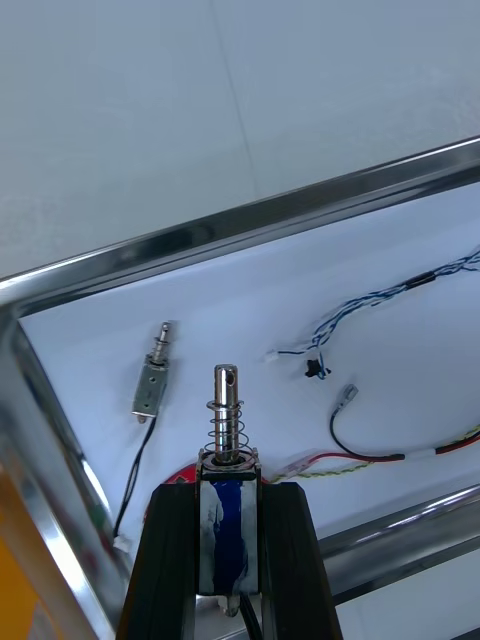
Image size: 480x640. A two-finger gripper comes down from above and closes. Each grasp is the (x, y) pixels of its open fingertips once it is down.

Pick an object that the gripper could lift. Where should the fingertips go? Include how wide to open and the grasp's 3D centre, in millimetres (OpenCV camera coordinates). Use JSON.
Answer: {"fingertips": [[121, 362], [185, 379]], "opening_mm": 37, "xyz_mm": [-42, 34, 218]}

